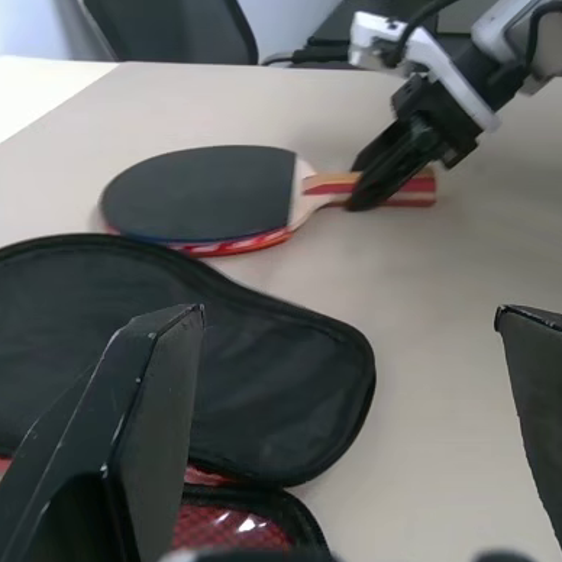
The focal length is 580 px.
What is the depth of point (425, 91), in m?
0.377
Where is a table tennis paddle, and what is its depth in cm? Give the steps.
Location: (210, 200)
Opposite edges: (100, 201), (345, 201)
Apparent size = 345 − 100 = 245 px
Physical size ≈ 18.8 cm
Distance = focal length × physical size / apparent size = 580 × 18.8 / 245 = 44.5 cm
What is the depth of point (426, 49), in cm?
36.9
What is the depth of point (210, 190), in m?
0.441
